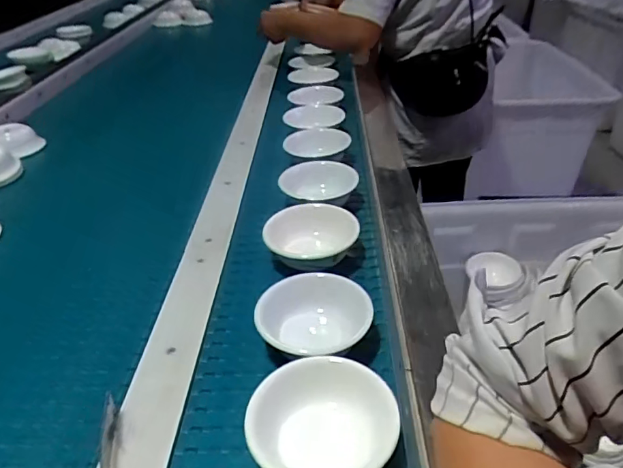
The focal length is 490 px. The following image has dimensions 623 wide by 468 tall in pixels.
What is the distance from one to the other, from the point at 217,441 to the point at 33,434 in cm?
16.2

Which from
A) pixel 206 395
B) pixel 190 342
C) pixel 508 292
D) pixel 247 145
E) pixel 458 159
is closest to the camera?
pixel 206 395

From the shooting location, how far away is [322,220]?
0.616 meters

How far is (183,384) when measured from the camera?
46.0 centimetres

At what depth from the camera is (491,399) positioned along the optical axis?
29.0 centimetres

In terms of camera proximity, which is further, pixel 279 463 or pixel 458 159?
pixel 458 159

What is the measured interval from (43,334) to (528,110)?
60.72 inches

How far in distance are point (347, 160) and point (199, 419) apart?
502 mm

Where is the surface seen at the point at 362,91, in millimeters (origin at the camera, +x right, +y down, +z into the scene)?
(111, -311, 1056)

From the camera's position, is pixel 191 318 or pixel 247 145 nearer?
pixel 191 318

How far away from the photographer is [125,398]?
0.437 meters

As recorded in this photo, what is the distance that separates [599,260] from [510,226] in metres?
0.818

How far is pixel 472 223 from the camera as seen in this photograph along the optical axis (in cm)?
101.6

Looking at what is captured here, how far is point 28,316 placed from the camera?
553 mm

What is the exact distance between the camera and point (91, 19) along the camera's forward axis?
1.795 m

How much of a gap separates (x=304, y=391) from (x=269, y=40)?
107.5cm

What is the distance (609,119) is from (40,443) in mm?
2590

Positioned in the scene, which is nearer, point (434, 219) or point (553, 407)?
point (553, 407)

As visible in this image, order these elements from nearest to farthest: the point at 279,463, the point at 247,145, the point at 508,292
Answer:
1. the point at 279,463
2. the point at 247,145
3. the point at 508,292

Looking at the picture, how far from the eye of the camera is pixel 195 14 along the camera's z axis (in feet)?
6.046

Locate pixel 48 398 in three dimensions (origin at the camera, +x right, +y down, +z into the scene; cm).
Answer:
(-24.3, 15.3, 45.0)

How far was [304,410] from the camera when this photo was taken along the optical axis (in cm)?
37.7

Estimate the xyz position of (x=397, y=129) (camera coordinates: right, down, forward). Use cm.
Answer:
(20.8, -25.4, 117.8)
